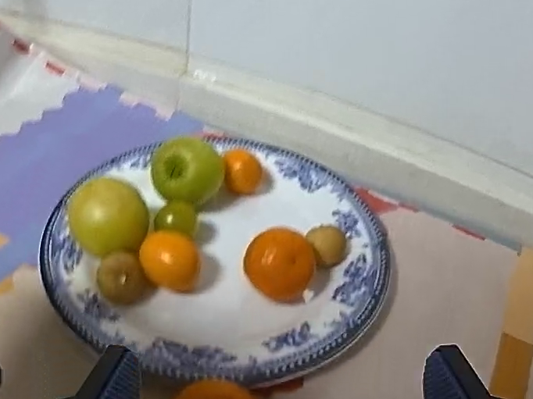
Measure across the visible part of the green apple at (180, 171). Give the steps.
Actual size ≈ 4.9 cm
Edges: (151, 171), (223, 171)
Size in the image = 223 − 151 = 72 px
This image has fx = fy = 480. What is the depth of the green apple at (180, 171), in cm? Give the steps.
Distance = focal length × actual size / size in the image = 480 × 4.9 / 72 = 32.7 cm
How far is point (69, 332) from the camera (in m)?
0.243
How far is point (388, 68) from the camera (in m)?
0.321
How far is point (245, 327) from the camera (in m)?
0.259
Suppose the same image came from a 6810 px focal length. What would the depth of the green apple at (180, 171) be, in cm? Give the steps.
Distance = focal length × actual size / size in the image = 6810 × 4.9 / 72 = 463.5 cm
